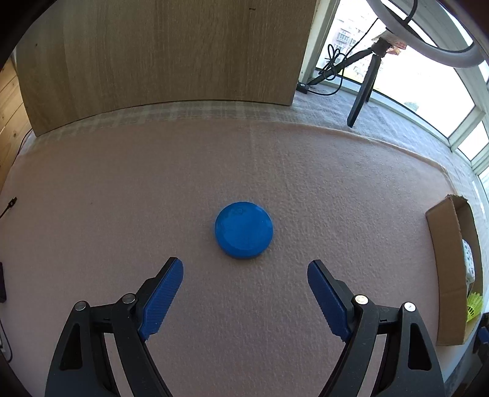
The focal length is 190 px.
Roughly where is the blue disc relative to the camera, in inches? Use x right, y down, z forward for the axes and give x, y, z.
-0.1, 0.7, 6.1
